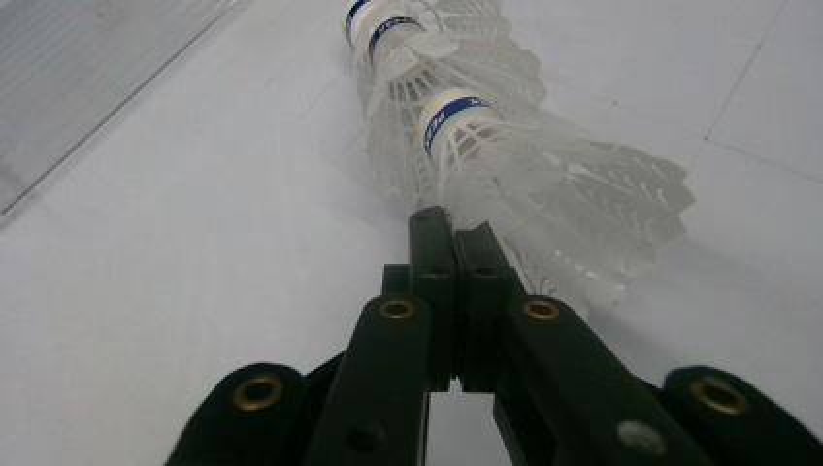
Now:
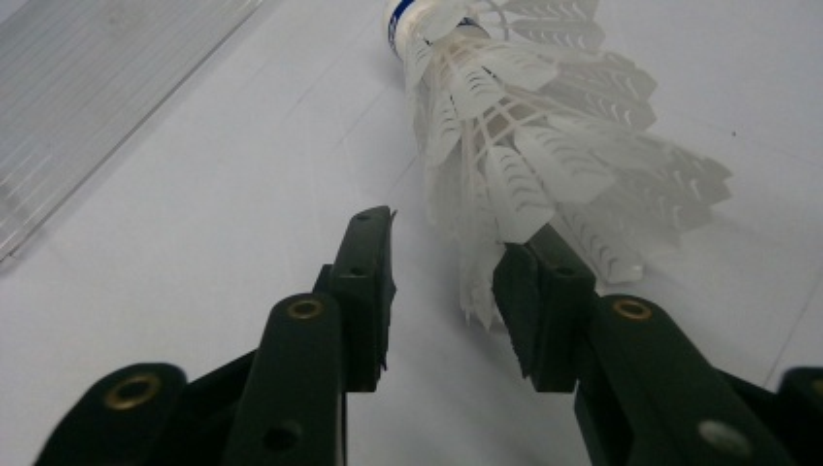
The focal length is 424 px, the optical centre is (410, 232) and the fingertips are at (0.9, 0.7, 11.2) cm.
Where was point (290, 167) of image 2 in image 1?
[259, 136]
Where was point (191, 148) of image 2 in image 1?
[172, 121]
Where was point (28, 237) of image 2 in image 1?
[19, 198]
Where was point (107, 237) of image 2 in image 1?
[95, 197]
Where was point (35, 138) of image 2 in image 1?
[26, 114]
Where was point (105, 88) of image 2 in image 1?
[93, 71]
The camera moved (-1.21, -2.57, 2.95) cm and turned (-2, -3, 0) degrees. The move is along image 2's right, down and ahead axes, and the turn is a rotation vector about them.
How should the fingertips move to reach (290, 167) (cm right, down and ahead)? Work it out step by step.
Match in image 1: (259, 136)
Lens distortion: small
With the camera's turn undone = (259, 136) rotated by (2, 3, 0) degrees = (282, 122)
Parallax in y = 122 − 167 = -45 px
Pixels from centre = 122 − 232 = -110 px
Depth = (focal length × move down − pixels from centre × move ahead) / parallax = (424 × (-2.57) − (-110) × 2.95) / (-45) = (-1089.68 − (-324.5)) / (-45) = -765.18 / (-45) = 17.0 cm
Right of the camera = (x − centre x) × depth / focal length = (290 − 410) × 17.0 / 424 = -4.8 cm
Down from the camera = (y − centre y) × depth / focal length = (167 − 232) × 17.0 / 424 = -2.6 cm
Offset = (right, down, depth) − fingertips = (-4.8, -2.6, 17.0) − (0.9, 0.7, 11.2) = (-5.7, -3.3, 5.8) cm
Between the fingers? no
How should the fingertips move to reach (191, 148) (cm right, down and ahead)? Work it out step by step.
Match in image 1: (172, 121)
Lens distortion: small
With the camera's turn undone = (172, 121) rotated by (2, 3, 0) degrees = (198, 108)
Parallax in y = 108 − 148 = -40 px
Pixels from centre = 108 − 232 = -124 px
Depth = (focal length × move down − pixels from centre × move ahead) / parallax = (424 × (-2.57) − (-124) × 2.95) / (-40) = (-1089.68 − (-365.8)) / (-40) = -723.88 / (-40) = 18.1 cm
Right of the camera ≈ -9.5 cm
Down from the camera ≈ -3.6 cm
Offset = (right, down, depth) − fingertips = (-9.5, -3.6, 18.1) − (0.9, 0.7, 11.2) = (-10.4, -4.3, 6.9) cm
Between the fingers? no
